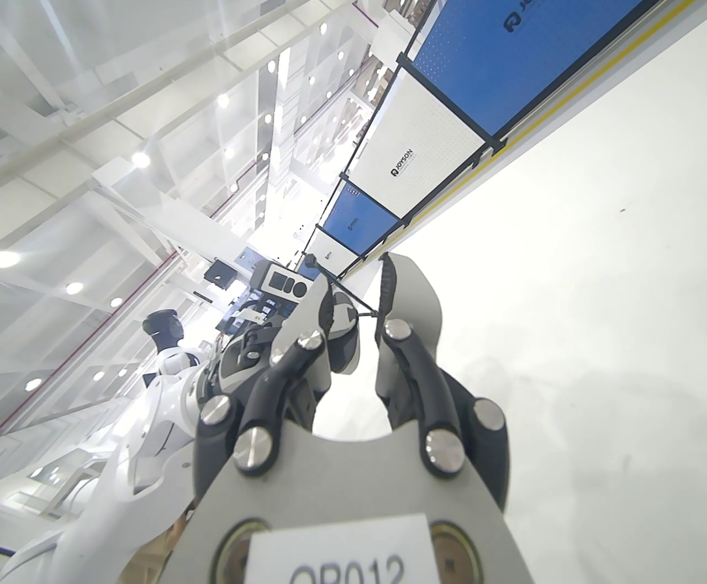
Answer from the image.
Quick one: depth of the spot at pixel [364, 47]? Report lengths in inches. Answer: about 270.8 inches
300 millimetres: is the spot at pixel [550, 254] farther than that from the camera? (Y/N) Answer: N
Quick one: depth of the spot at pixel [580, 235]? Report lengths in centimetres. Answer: about 21.9 centimetres
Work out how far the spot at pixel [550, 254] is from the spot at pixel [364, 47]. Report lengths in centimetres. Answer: about 920.7 centimetres
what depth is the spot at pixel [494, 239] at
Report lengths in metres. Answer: about 0.324 metres
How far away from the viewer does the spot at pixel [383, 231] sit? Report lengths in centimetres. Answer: about 354.8 centimetres
